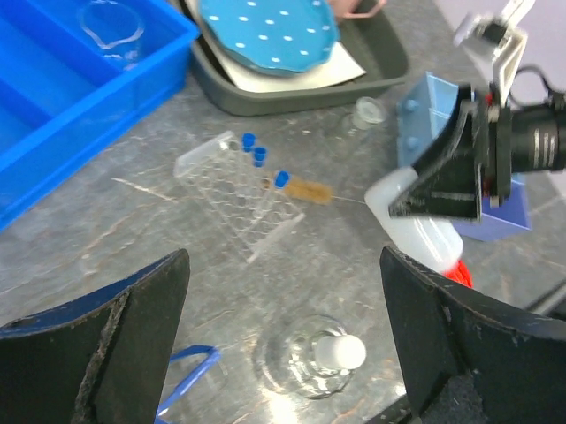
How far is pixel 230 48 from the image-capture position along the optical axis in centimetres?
41.6

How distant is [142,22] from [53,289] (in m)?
0.302

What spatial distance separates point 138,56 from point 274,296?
0.303 metres

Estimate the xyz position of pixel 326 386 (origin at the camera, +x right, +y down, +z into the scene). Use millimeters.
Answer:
(37, 164, 326)

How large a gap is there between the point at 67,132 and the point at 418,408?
327 millimetres

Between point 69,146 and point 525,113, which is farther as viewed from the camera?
point 69,146

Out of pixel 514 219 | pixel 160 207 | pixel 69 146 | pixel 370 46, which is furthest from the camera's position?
pixel 370 46

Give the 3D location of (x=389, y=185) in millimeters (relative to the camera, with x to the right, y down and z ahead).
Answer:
(106, -30, 361)

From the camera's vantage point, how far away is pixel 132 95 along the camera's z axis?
0.349 metres

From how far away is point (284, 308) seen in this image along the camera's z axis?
377mm

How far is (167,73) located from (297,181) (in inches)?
7.51

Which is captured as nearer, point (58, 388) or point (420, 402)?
point (58, 388)

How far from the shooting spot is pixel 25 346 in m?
0.057

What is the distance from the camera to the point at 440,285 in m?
0.099

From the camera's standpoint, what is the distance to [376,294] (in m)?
0.427

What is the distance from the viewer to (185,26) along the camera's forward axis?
0.367m

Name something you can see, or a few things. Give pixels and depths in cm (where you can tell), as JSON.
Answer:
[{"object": "stoppered glass flask", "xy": [310, 358]}, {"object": "brush", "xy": [308, 189], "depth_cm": 42.7}]

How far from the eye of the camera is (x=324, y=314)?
39.2 centimetres
